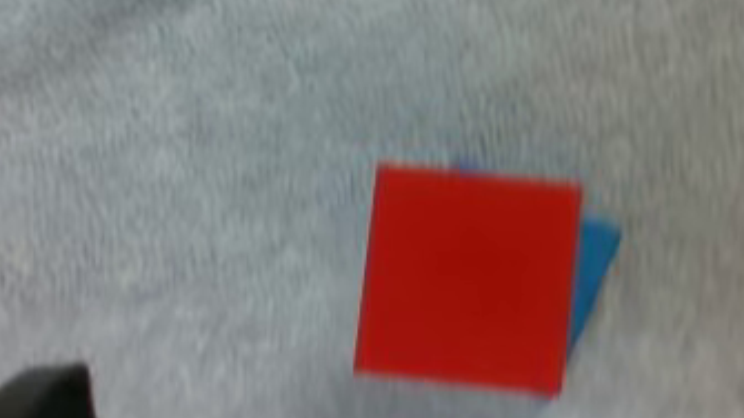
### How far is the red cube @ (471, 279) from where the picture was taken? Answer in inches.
10.0 inches

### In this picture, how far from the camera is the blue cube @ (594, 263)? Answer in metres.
0.315 metres

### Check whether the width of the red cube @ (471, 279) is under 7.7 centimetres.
Yes

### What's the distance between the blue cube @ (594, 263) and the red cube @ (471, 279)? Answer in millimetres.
67 millimetres

